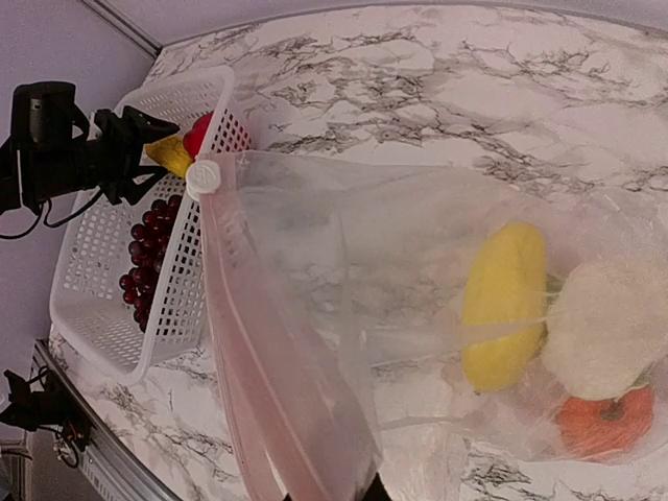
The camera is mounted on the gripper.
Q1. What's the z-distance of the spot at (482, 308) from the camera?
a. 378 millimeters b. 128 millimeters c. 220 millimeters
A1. c. 220 millimeters

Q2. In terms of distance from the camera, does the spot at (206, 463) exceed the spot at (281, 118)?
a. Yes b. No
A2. b. No

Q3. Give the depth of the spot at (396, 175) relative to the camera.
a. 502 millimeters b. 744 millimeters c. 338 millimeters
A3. c. 338 millimeters

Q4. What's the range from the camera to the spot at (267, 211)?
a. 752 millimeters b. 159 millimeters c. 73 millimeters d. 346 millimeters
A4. d. 346 millimeters

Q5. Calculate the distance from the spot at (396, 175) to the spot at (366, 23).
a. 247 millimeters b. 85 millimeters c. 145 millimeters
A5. a. 247 millimeters

